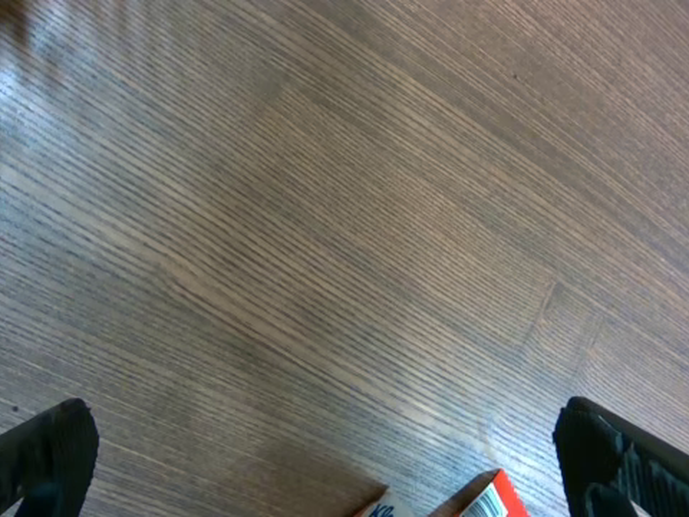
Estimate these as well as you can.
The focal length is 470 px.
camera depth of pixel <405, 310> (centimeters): 20.8
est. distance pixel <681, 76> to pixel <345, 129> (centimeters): 21.2
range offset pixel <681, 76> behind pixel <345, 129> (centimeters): 7.1
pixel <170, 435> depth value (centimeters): 17.3
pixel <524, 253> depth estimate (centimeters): 23.1
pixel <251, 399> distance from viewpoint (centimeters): 18.4
